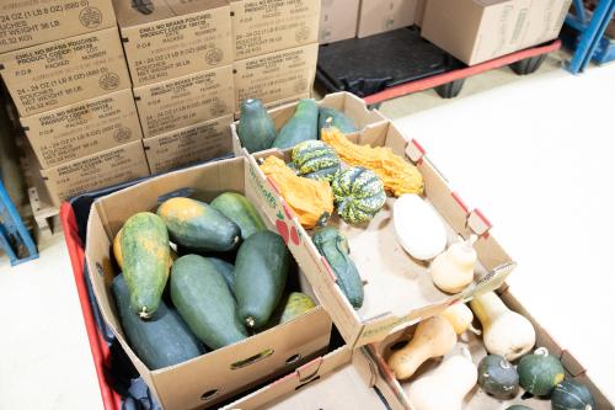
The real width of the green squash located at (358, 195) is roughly 0.1 meters.
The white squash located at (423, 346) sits 1.4 meters from the camera.
